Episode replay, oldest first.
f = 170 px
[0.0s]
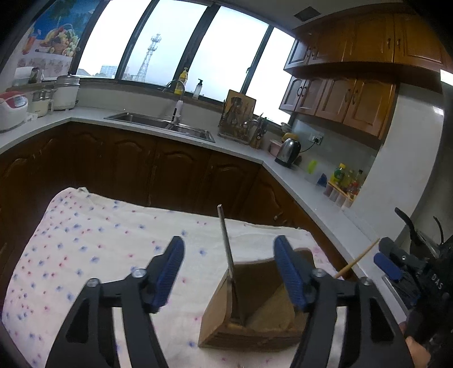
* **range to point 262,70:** 1.30 m.
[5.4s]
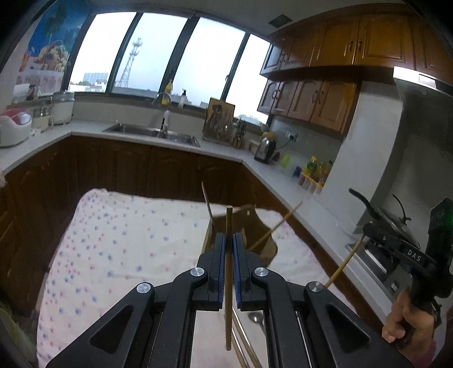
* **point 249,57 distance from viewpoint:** 1.45 m.
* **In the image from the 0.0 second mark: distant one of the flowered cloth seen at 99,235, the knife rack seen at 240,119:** The knife rack.
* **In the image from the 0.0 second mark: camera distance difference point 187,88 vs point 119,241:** 1.10 m.
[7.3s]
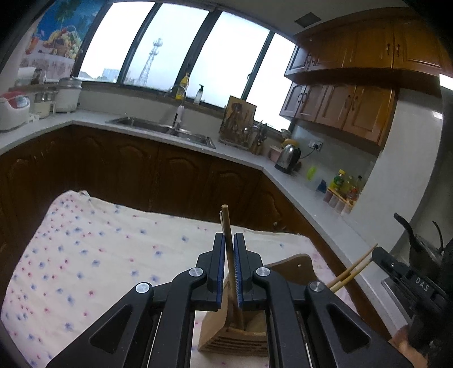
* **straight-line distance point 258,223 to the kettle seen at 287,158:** 0.60 m.
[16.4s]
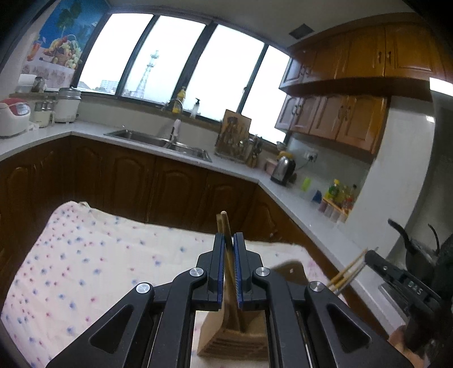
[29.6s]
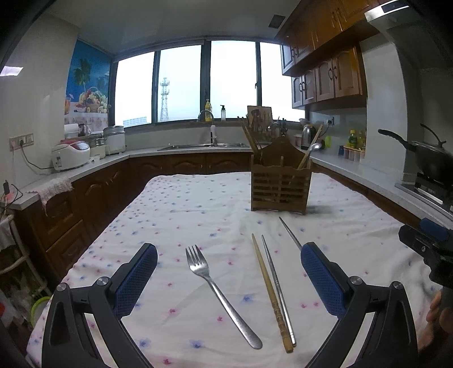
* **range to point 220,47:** 1.61 m.
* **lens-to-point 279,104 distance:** 1.78 m.
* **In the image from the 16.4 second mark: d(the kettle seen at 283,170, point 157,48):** 1.71 m.
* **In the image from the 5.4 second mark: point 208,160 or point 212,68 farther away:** Point 212,68.
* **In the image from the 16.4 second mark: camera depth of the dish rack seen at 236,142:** 1.48 m.
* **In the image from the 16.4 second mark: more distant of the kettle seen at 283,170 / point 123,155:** The kettle seen at 283,170.
